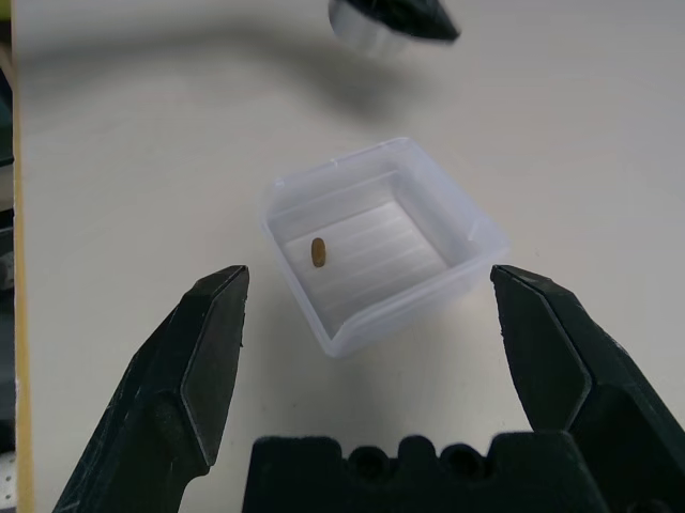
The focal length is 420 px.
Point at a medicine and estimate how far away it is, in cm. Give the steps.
Pixel: (319, 251)
Opposite edges: (318, 238), (318, 267)
Span in pixels = 267 - 238 = 29 px
Real span ≈ 1.8 cm
Distance = focal length · real span / span in pixels = 420 · 1.8 / 29 = 26.1 cm
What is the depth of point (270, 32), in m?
0.47
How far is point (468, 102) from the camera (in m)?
0.38
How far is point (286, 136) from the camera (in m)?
0.35
